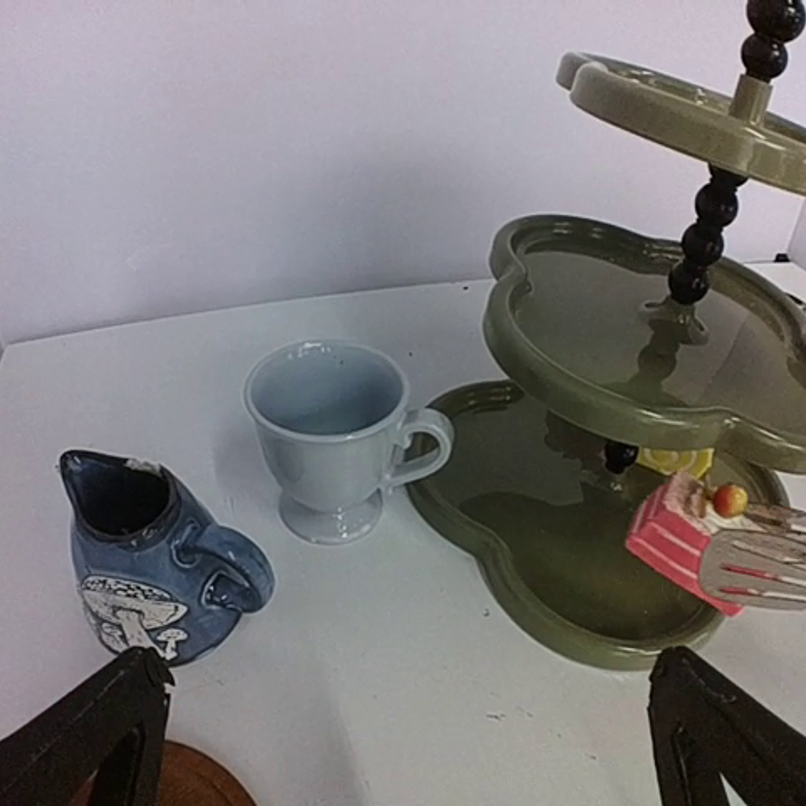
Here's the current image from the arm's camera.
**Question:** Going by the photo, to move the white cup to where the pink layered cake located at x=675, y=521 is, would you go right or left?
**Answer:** right

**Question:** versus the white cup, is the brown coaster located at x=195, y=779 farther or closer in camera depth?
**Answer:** closer

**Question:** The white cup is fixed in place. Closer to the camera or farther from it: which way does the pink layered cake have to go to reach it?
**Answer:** farther

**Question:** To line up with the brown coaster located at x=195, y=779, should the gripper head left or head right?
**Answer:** left

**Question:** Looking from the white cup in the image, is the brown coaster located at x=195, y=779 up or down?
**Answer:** down

